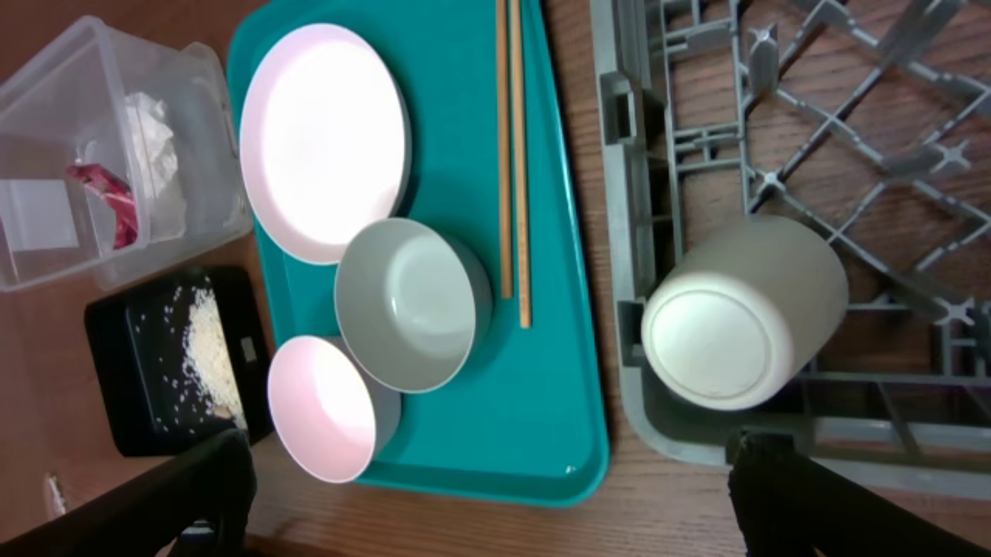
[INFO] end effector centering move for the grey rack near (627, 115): 2 inches right; 2 inches up.
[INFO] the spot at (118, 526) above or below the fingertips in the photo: Below.
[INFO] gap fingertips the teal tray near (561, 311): 10 inches.
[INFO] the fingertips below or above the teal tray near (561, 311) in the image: Below.
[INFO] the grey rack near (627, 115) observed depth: 9 inches.
